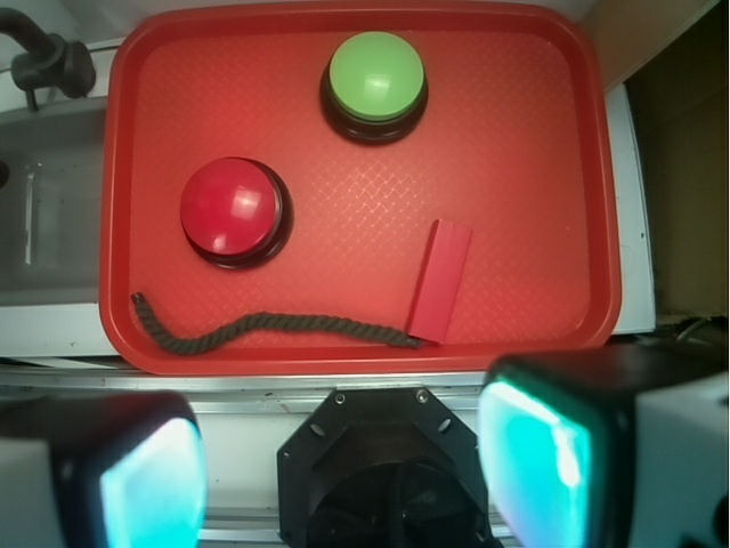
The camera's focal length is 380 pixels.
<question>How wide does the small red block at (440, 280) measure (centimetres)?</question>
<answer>3.1 centimetres</answer>
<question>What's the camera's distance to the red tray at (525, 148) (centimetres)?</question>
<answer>31.1 centimetres</answer>
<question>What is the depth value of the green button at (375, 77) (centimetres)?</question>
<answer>27.9 centimetres</answer>
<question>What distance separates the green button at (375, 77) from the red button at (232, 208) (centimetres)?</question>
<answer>14.6 centimetres</answer>
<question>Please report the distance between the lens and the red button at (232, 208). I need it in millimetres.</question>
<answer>268 millimetres</answer>
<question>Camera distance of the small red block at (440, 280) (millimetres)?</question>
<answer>292 millimetres</answer>
